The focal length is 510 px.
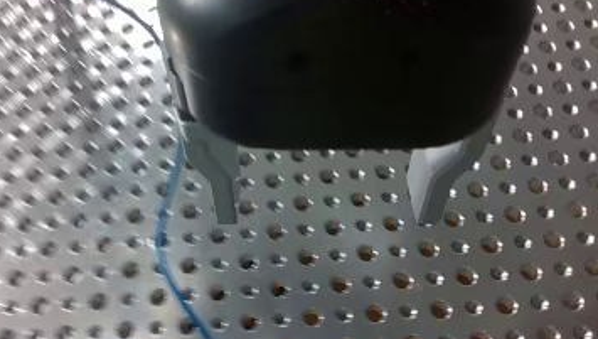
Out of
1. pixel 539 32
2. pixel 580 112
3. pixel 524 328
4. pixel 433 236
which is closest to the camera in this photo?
pixel 524 328

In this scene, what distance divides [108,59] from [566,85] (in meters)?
0.257

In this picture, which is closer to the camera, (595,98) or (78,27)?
(595,98)

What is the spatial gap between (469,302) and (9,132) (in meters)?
0.258

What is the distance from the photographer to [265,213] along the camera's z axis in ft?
0.827

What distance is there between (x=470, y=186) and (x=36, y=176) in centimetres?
22.6

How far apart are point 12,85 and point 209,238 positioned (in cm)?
16.1

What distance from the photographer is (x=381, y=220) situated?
0.246m

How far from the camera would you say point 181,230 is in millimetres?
251

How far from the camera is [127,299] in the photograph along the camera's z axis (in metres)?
0.238

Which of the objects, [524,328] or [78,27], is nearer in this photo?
[524,328]

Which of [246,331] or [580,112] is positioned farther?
[580,112]

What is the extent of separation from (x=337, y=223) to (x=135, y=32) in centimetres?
17.6

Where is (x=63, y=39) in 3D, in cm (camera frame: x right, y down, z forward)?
(-14.5, -8.0, 31.8)

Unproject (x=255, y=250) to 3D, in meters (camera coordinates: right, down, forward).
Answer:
(-0.021, 0.039, 0.243)

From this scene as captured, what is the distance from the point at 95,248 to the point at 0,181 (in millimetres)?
71

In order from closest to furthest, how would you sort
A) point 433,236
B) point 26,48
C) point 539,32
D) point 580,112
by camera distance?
point 433,236 → point 580,112 → point 539,32 → point 26,48

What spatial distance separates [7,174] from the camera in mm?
274

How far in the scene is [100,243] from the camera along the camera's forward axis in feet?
0.823

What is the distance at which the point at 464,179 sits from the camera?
0.831ft

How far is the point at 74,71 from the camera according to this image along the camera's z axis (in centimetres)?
30.7

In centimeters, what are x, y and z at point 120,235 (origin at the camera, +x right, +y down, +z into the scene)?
(-8.9, 3.3, 25.1)

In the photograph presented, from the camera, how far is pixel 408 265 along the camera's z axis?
234mm
